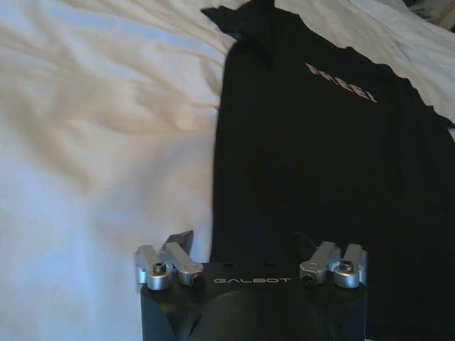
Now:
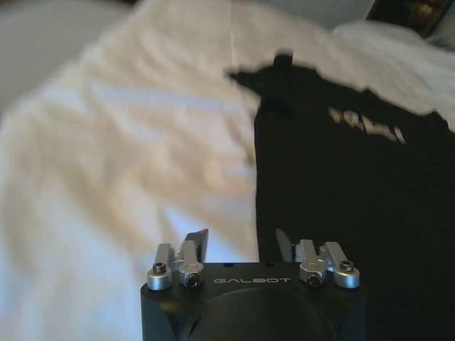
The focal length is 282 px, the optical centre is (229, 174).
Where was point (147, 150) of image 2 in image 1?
[108, 85]
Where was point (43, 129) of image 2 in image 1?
out of view
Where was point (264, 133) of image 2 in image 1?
[241, 79]
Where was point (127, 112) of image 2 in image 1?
[85, 39]
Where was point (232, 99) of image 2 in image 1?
[209, 40]
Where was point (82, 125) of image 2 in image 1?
[27, 47]
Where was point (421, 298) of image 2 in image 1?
[380, 252]
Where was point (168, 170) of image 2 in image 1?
[132, 109]
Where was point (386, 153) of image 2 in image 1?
[361, 115]
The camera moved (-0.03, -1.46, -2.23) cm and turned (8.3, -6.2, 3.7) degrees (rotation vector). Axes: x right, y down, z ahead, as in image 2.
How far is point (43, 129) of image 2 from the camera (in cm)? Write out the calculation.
Same point in image 1: out of view, so can't triangulate
Depth by eye ≈ 33.5 cm
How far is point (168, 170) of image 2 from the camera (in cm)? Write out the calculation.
Same point in image 1: (132, 109)
Lens distortion: small
Without the rotation = (132, 109) rotated by (-8.3, 6.2, -3.7) degrees = (164, 157)
Shift in y = 157 − 170 = -13 px
Pixels from centre = 157 − 174 = -17 px
Depth = (focal length × move down − pixels from centre × move ahead) / shift = (282 × (-1.46) − (-17) × (-2.23)) / (-13) = (-411.72 − 37.91) / (-13) = -449.63 / (-13) = 34.6 cm
